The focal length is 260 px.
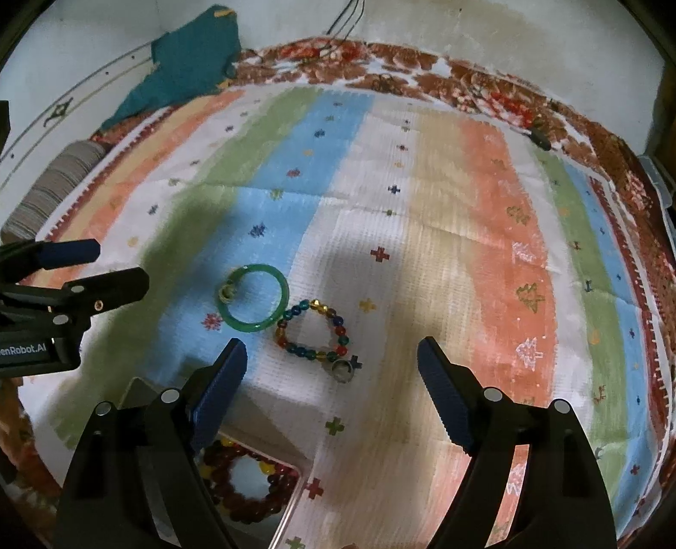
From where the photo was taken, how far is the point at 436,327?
0.233 metres

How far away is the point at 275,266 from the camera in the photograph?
268mm

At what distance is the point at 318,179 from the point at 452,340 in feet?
0.844

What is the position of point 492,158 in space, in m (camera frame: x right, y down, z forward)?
(0.284, -0.215, 0.392)

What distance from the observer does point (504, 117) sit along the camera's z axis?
1.624ft

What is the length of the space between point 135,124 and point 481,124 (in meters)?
0.933

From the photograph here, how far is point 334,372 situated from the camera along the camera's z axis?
21.3cm

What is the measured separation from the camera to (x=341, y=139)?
394mm

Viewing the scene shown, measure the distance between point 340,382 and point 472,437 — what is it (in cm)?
15.9

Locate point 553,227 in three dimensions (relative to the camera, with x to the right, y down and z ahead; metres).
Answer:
(0.343, -0.076, 0.310)

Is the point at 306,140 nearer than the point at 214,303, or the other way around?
the point at 214,303

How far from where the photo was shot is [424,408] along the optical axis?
195 millimetres

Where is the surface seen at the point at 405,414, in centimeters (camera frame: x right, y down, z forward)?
(5.6, 11.6, 19.3)

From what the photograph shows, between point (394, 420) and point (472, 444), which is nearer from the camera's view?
point (472, 444)

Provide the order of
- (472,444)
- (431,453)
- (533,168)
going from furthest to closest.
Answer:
(533,168) → (431,453) → (472,444)

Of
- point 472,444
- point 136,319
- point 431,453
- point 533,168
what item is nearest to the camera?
point 472,444

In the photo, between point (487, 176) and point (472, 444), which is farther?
point (487, 176)

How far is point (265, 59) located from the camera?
2.095 ft

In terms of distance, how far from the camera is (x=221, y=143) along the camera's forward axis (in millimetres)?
401

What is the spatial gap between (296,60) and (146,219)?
693 millimetres

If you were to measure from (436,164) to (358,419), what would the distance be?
36.5 cm

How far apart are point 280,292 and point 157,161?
0.401 metres

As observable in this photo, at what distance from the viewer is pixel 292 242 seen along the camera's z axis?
281 mm
